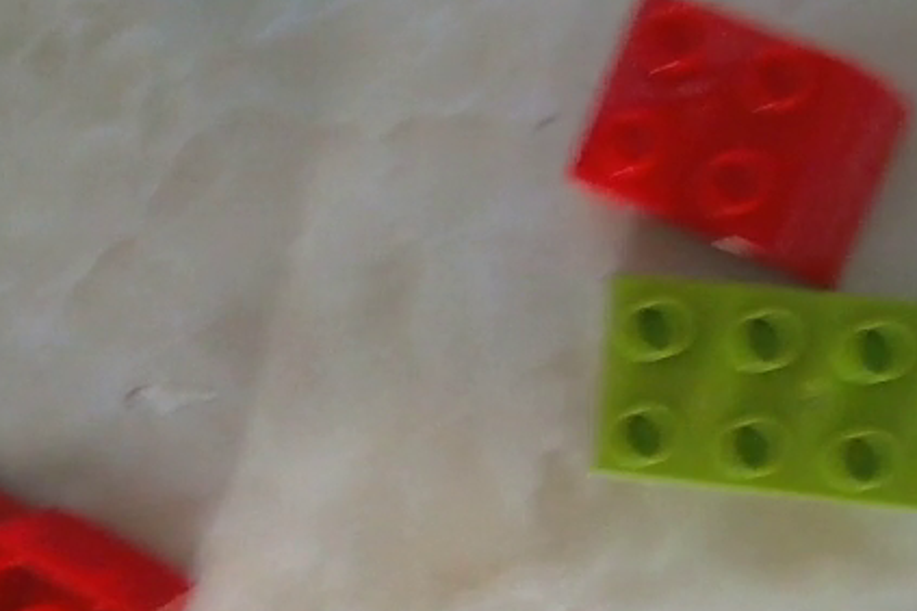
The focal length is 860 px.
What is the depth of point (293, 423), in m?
0.158
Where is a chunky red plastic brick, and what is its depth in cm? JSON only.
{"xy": [735, 133], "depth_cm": 12.4}
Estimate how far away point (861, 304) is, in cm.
12.7
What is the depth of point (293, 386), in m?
0.157
